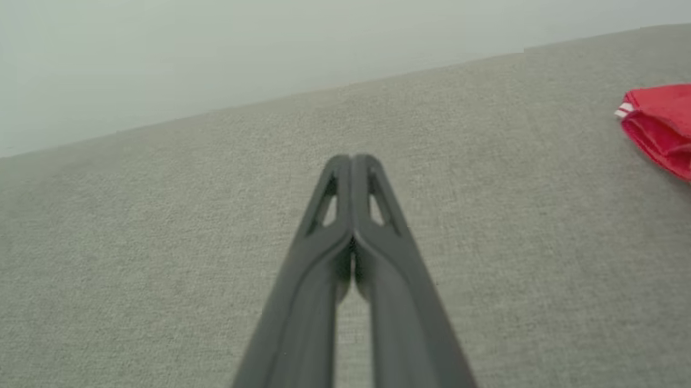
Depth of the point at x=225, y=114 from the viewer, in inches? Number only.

19.9

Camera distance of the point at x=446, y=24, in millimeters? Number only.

613

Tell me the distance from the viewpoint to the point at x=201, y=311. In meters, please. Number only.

0.259

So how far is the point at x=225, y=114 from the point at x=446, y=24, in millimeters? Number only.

341

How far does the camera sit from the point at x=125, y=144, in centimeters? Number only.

49.9

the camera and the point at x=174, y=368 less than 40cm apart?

yes

